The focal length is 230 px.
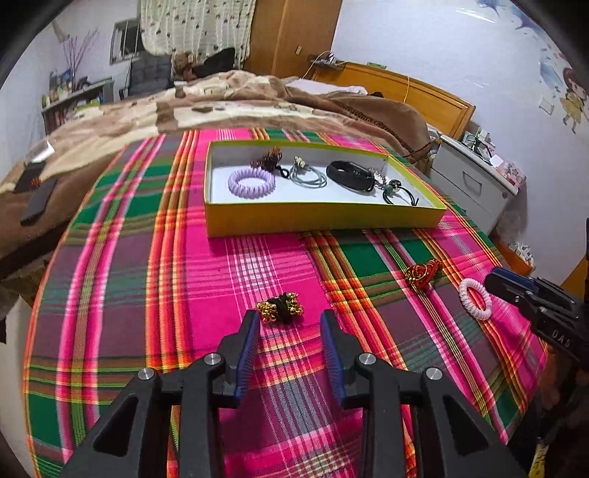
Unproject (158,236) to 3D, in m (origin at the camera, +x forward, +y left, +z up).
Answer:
(0.167, 0.113, 0.017)

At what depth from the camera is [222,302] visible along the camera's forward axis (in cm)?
14.1

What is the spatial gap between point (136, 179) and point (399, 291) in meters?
0.313

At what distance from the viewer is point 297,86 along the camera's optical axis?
133.1 centimetres

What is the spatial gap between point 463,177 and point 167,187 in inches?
39.34

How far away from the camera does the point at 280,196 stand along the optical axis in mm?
232

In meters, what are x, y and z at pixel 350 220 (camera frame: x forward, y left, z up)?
(0.205, -0.054, 0.034)

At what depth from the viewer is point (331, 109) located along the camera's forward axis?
0.898m

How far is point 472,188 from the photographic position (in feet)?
2.199

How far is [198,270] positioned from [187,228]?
0.159ft

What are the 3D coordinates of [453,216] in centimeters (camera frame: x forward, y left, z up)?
(30.2, -26.8, 6.7)

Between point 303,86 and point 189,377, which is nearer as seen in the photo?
point 189,377

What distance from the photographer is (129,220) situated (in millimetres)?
173

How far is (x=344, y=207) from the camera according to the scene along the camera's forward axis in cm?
18.9

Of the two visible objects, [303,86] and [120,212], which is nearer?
[120,212]

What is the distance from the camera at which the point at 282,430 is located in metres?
0.093

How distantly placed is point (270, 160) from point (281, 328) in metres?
0.198

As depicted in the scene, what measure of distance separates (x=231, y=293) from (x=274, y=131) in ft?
1.217

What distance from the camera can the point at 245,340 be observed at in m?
0.092

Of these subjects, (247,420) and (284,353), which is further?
(284,353)

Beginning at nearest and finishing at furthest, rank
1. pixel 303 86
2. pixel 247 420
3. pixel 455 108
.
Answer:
pixel 247 420
pixel 455 108
pixel 303 86

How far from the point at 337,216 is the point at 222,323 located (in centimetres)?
13.0

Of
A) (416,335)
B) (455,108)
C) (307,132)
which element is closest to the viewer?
(416,335)
